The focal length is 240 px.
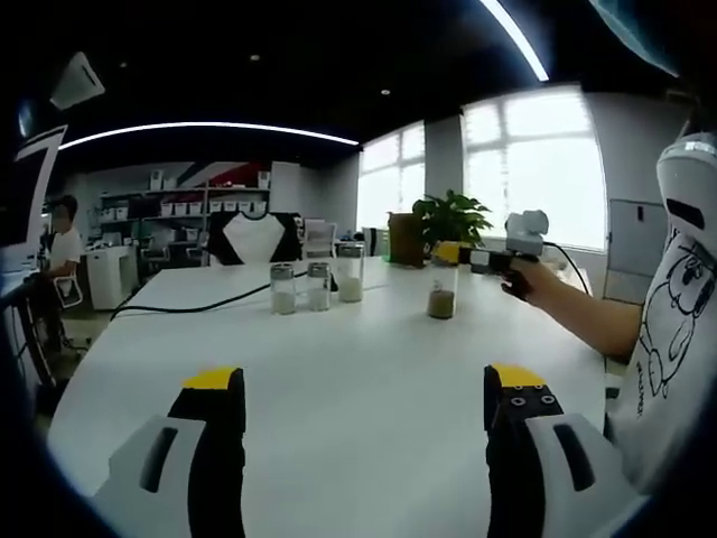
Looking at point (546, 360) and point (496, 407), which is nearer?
point (496, 407)

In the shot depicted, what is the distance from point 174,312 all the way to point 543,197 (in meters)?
2.789

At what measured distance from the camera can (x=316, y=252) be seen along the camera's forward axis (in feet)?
10.109

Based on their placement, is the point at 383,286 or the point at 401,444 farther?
the point at 383,286

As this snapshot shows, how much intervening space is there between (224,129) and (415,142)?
3.655m

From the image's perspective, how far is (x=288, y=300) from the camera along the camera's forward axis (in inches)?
16.58

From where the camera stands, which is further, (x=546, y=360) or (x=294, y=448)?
(x=546, y=360)

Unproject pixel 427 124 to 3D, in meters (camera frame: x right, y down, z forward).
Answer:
(0.903, -2.072, 2.933)

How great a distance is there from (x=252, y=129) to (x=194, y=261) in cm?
287.7

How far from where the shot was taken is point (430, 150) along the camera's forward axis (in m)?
2.956

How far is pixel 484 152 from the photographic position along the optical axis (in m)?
2.338

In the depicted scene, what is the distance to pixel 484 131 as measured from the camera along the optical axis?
2.279 meters

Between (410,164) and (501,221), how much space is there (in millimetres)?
1737

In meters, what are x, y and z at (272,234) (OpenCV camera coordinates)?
(-0.477, -0.162, 1.138)

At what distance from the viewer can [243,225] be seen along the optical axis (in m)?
1.060

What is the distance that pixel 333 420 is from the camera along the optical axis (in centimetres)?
16.8

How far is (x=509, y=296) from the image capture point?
0.581m
